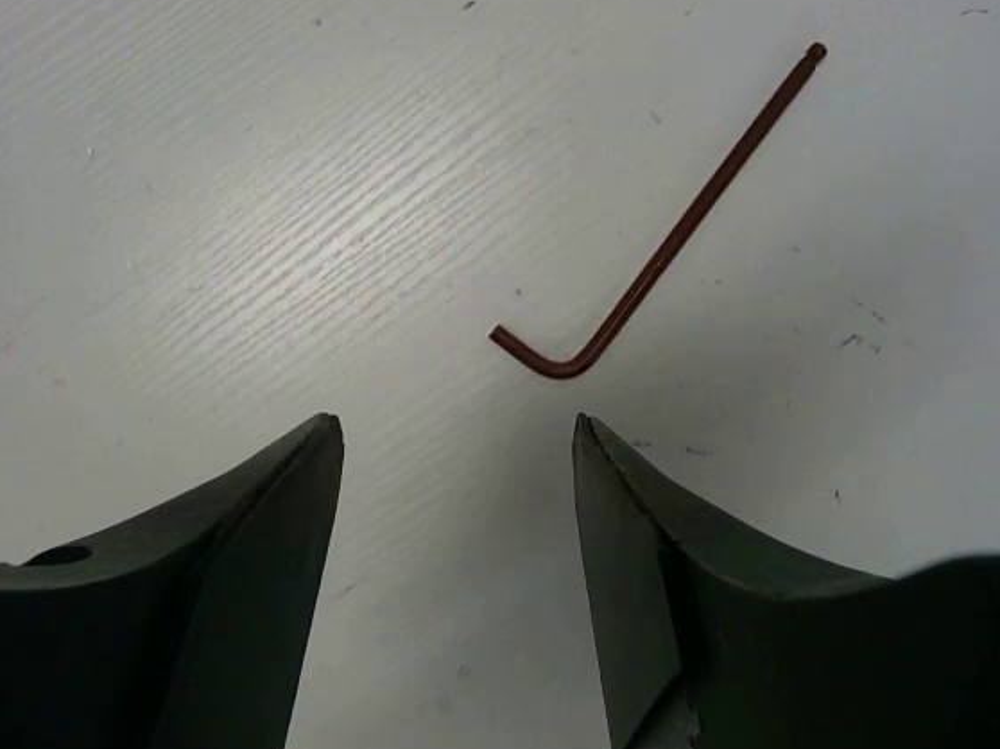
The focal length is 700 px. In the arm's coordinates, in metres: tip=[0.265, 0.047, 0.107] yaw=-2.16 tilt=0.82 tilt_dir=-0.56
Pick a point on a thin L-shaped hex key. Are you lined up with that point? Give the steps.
Thin L-shaped hex key: at (543, 364)
Spot straight below the gripper: (479, 384)
Offset right in the picture ~ 0.022 m
Offset up in the picture ~ 0.008 m
Picture right, in the arm's axes = (cos(yaw), sin(yaw)) = (cos(-2.16), sin(-2.16)) = (-0.556, -0.831)
Picture up, in the arm's axes = (-sin(yaw), cos(yaw)) = (0.831, -0.556)
Move = offset right * picture right + offset up * picture up = 0.022 * (-0.556, -0.831) + 0.008 * (0.831, -0.556) = (-0.006, -0.023) m
Target = tip + move = (0.265, 0.047) + (-0.006, -0.023) = (0.259, 0.024) m
Length of the move = sqrt((-0.006)**2 + (-0.023)**2) = 0.024 m
Lined up (within 0.02 m)? 0.024 >= 0.02, so no
